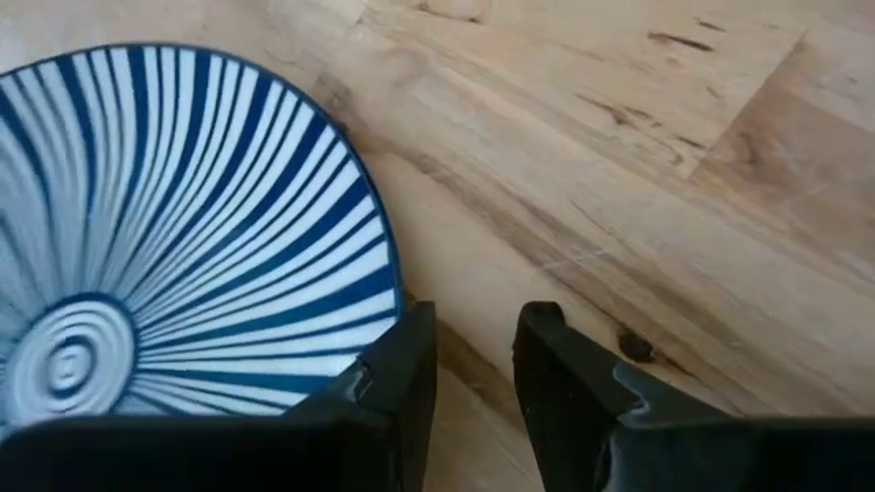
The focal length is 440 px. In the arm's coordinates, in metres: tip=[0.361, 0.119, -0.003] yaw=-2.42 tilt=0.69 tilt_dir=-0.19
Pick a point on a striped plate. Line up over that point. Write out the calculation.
Striped plate: at (201, 279)
Going straight down, the gripper lands at: (484, 319)
Gap right in the picture ≈ -0.083 m
Gap up in the picture ≈ 0.012 m
Picture right, in the arm's axes = (cos(yaw), sin(yaw)) = (cos(-2.42), sin(-2.42)) = (-0.751, -0.661)
Picture up, in the arm's axes = (-sin(yaw), cos(yaw)) = (0.661, -0.751)
Move = gap right · picture right + gap up · picture up = -0.083 · (-0.751, -0.661) + 0.012 · (0.661, -0.751) = (0.070, 0.046) m
New position = tip + move = (0.361, 0.119) + (0.070, 0.046) = (0.431, 0.165) m
Length of the move = √(0.070² + 0.046²) = 0.084 m
Lined up before the move (within 0.02 m)? 0.084 ≥ 0.02, so no
